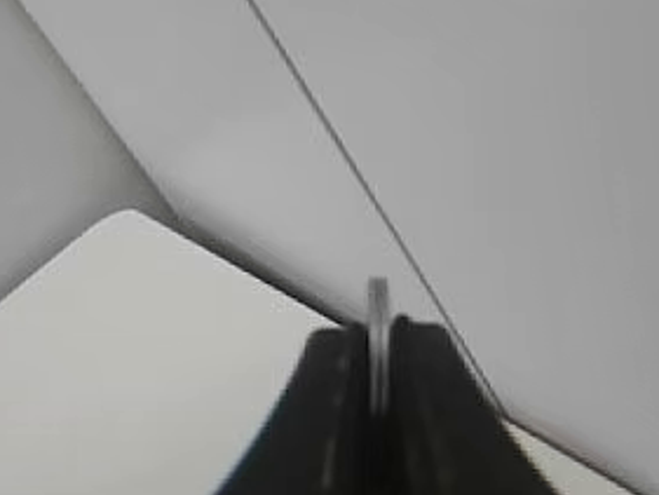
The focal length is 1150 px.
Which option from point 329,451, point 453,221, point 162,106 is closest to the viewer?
point 329,451

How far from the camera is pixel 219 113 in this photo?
1.631 feet

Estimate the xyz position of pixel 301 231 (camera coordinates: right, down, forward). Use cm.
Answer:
(-1.3, -0.8, 52.6)

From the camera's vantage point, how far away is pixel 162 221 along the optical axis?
0.812m

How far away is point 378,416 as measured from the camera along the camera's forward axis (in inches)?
3.94

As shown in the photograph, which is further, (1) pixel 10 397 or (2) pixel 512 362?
(1) pixel 10 397

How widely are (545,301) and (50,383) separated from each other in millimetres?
384

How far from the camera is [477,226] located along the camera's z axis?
34.3 centimetres

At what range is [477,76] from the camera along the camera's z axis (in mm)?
274

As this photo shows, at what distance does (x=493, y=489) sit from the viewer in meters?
0.086

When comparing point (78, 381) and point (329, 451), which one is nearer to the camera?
point (329, 451)

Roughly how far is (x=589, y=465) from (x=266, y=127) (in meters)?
0.175

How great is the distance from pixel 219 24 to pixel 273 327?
0.210 meters

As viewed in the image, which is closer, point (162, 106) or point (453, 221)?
point (453, 221)

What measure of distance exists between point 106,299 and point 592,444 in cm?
37.0

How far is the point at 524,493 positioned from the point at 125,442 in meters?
0.508

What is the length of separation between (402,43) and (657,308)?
3.69 inches

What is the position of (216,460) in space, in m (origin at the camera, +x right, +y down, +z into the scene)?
(-0.050, 0.094, 0.524)

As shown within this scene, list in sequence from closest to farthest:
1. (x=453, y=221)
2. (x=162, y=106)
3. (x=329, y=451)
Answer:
1. (x=329, y=451)
2. (x=453, y=221)
3. (x=162, y=106)

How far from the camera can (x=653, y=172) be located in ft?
0.799

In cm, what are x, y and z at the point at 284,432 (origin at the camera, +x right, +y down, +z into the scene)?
(-0.4, 1.5, 9.4)

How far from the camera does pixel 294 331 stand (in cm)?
56.3

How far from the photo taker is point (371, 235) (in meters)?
0.438
